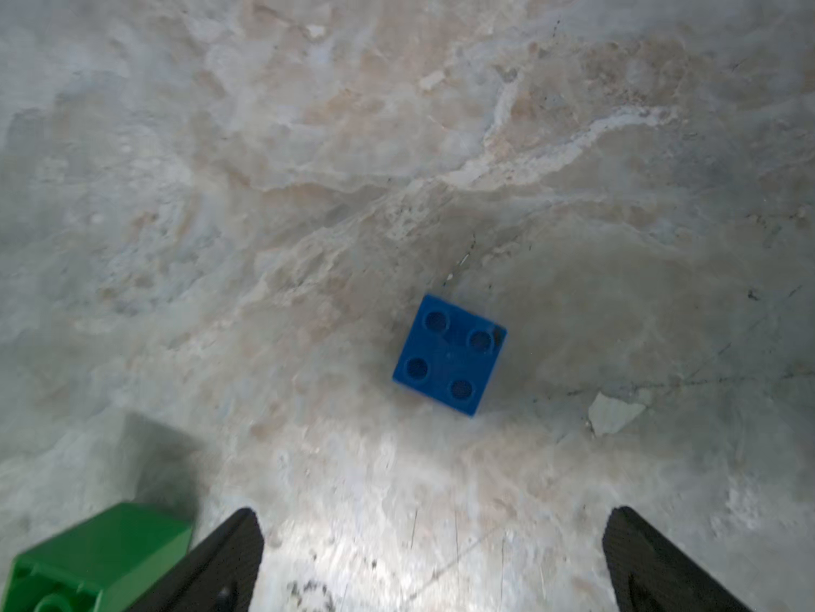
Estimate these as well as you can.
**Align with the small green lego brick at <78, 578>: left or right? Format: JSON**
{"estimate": "left"}

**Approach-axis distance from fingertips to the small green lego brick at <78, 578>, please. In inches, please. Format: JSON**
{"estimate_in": 0.3}

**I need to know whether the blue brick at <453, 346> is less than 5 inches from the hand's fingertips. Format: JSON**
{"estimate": true}

